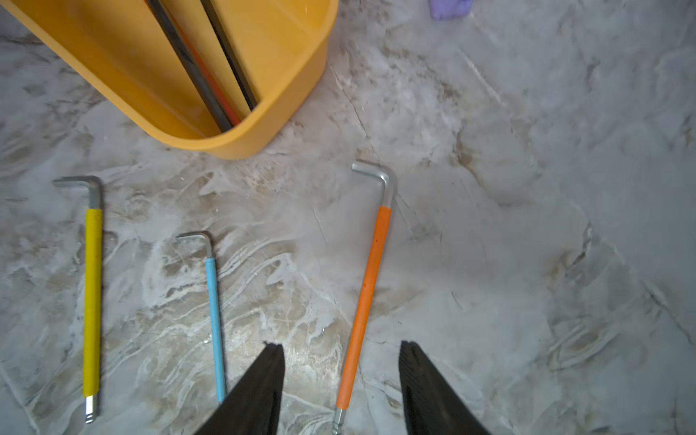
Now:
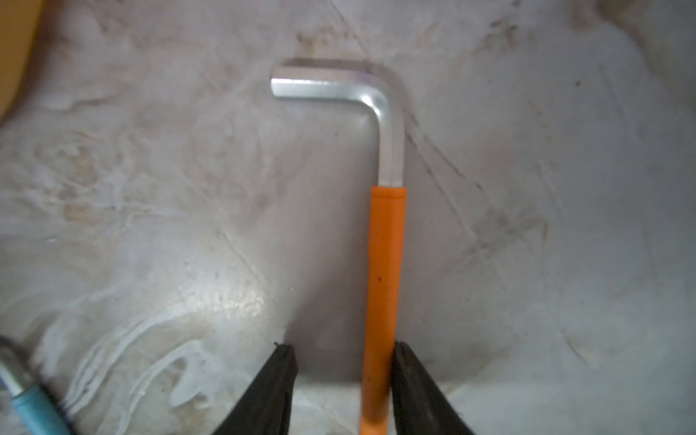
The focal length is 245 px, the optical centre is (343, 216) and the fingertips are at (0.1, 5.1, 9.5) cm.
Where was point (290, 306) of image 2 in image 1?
[331, 246]
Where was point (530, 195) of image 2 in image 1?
[434, 221]
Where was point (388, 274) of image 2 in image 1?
[381, 239]
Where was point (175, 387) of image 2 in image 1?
[271, 274]
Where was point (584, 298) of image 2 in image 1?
[458, 272]
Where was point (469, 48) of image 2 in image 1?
[414, 164]
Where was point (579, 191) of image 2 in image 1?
[454, 224]
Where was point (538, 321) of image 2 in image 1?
[438, 279]
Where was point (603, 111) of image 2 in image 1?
[462, 195]
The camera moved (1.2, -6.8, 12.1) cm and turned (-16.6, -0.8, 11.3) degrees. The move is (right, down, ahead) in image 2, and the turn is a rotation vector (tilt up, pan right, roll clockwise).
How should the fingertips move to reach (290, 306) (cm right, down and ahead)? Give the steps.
Same point in image 1: (331, 246)
Lens distortion: small
Corrected for the turn = (331, 246) rotated by (16.6, 0.8, -11.3) degrees = (333, 176)
Disparity in y = 176 − 306 = -130 px
Pixels from centre = 176 − 216 = -40 px
Depth = (focal length × move down − pixels from centre × move ahead) / disparity = (245 × (-6.8) − (-40) × 12.1) / (-130) = (-1666 − (-484)) / (-130) = -1182 / (-130) = 9.1 cm
Right of the camera ≈ -2.0 cm
Down from the camera ≈ 3.2 cm
From the fingertips = (right, down, depth) − fingertips = (-2.0, 3.2, 9.1) − (0.1, 5.1, 9.5) = (-2.1, -1.9, -0.4) cm
Would the fingertips close on that exact spot? no
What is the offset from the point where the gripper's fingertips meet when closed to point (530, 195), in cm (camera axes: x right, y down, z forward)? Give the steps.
Same point in image 1: (434, 221)
Lens distortion: small
Corrected for the turn = (434, 221) rotated by (16.6, 0.8, -11.3) degrees = (434, 129)
Disparity in x = 434 − 530 = -96 px
Pixels from centre = 434 − 343 = 91 px
Depth = (focal length × move right − pixels from centre × move ahead) / disparity = (245 × 1.2 − 91 × 12.1) / (-96) = (294 − 1101.1) / (-96) = -807.1 / (-96) = 8.4 cm
Right of the camera = (x − centre x) × depth / focal length = (530 − 343) × 8.4 / 245 = 6.4 cm
Down from the camera = (y − centre y) × depth / focal length = (195 − 216) × 8.4 / 245 = -0.7 cm
From the fingertips = (right, down, depth) − fingertips = (6.4, -0.7, 8.4) − (0.1, 5.1, 9.5) = (6.3, -5.8, -1.1) cm
Would the fingertips close on that exact spot? no
